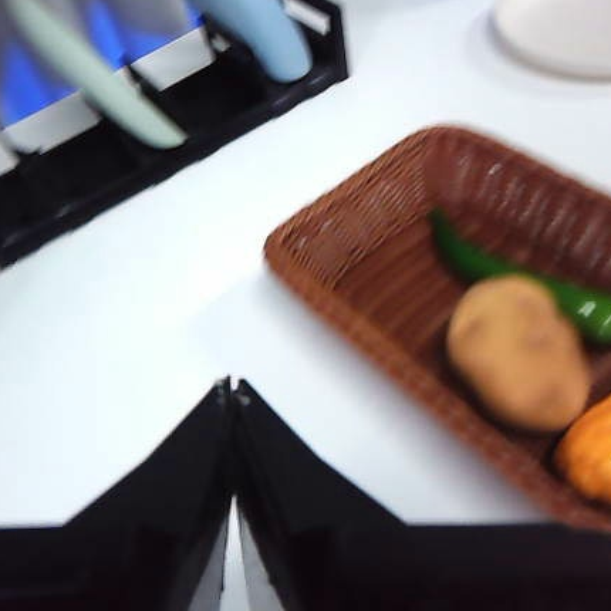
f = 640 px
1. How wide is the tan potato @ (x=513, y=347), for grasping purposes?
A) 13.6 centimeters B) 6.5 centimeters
B)
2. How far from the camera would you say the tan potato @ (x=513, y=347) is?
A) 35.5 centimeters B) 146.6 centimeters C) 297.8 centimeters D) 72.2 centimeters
A)
